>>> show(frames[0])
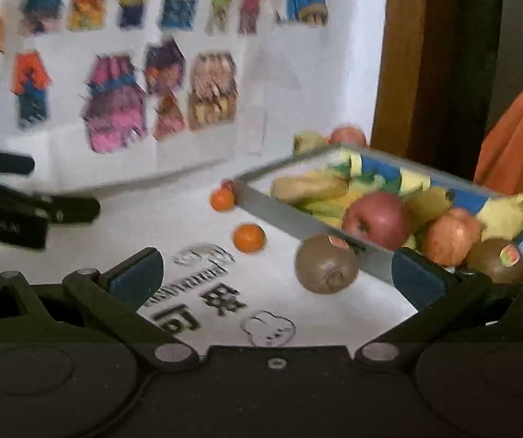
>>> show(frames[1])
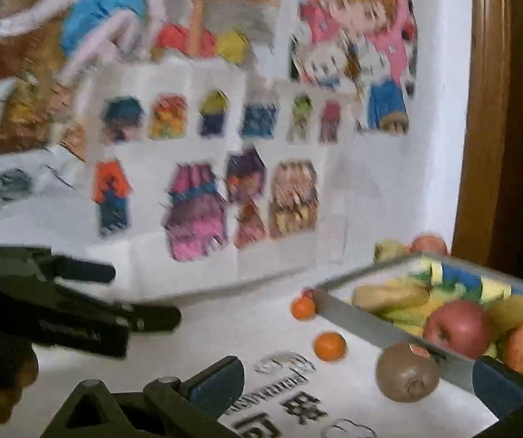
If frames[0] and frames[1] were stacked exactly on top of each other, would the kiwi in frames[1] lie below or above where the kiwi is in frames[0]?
below
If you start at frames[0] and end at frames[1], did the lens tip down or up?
up
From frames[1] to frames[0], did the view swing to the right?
yes
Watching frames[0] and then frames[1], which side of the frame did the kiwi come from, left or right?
left
